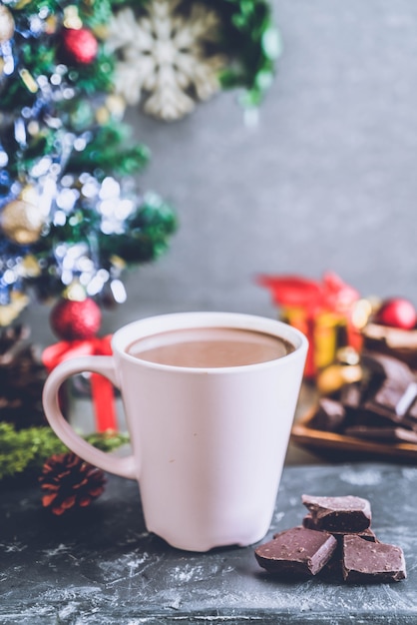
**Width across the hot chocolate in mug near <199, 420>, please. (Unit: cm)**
about 10.5 cm

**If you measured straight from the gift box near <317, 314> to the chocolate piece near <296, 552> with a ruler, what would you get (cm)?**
about 27.5 cm

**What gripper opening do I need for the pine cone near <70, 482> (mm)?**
about 32 mm

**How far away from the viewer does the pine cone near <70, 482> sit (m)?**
about 0.502 m

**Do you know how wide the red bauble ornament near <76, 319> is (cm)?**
about 3.1 cm

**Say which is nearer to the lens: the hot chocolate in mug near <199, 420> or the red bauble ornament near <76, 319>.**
the hot chocolate in mug

